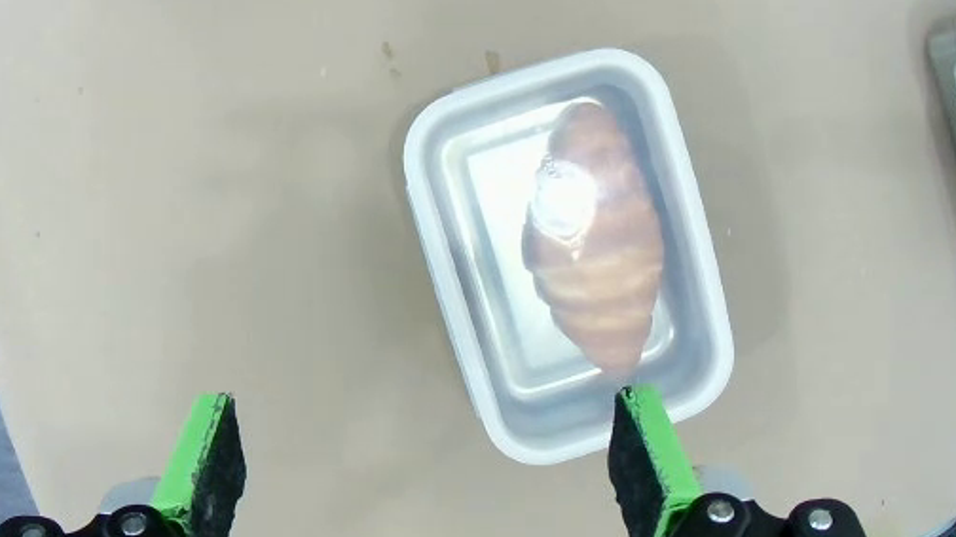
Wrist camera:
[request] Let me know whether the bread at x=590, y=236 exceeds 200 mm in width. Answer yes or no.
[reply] No
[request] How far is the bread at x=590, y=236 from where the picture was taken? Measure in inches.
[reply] 13.1 in or so.
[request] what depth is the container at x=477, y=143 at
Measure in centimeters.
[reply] The camera is 36.8 cm from the container at x=477, y=143.
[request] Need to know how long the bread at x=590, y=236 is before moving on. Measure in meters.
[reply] I make the bread at x=590, y=236 about 0.138 m.
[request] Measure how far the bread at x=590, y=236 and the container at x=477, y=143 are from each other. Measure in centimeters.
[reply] 8.1 cm or so.
